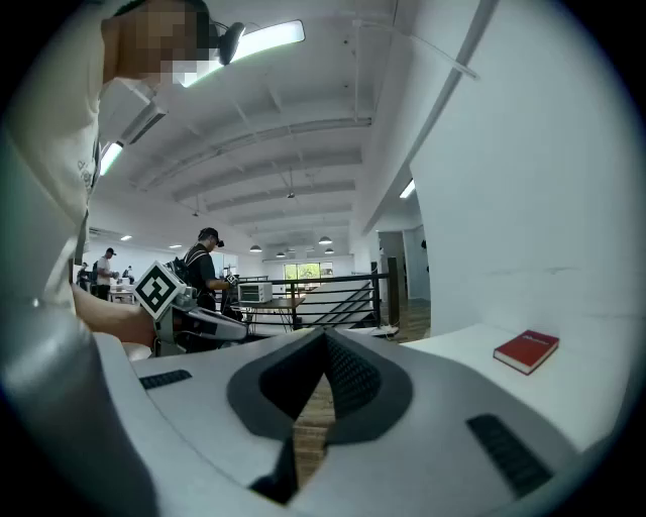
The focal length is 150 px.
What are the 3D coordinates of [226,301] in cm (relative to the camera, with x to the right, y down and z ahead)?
(-152.3, 71.5, 208.6)

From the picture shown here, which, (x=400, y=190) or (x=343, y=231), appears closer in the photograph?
(x=400, y=190)

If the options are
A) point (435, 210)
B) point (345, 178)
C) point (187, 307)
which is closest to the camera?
point (187, 307)

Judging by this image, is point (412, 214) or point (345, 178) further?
point (412, 214)

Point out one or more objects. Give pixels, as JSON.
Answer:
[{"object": "notebook", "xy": [525, 351]}]

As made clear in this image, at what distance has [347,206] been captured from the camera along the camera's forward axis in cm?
522.2

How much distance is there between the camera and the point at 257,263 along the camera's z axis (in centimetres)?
521.8

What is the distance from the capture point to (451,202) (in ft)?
2.68

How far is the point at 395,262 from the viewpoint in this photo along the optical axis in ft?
7.59

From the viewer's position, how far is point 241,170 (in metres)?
3.01

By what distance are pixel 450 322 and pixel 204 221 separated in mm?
6697

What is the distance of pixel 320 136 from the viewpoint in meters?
2.44

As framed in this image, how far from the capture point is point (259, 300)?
187.6 cm

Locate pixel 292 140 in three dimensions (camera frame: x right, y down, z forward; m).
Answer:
(-0.617, -2.175, 2.475)

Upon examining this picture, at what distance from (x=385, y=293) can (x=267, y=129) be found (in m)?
4.63

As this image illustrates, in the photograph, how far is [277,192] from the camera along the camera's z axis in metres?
4.24

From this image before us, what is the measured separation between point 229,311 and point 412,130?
125.21 inches

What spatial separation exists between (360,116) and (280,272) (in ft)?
15.73
